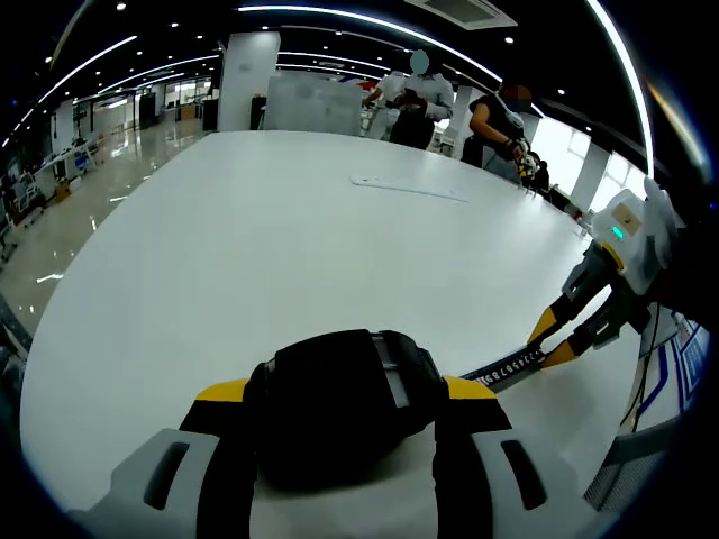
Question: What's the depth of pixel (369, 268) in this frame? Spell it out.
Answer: twenty-five centimetres

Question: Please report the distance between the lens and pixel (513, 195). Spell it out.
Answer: eighty-three centimetres

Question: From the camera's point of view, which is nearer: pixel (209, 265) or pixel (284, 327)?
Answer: pixel (284, 327)

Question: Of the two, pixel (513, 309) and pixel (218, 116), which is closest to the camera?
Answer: pixel (513, 309)

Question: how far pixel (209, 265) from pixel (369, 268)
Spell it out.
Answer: seventeen centimetres

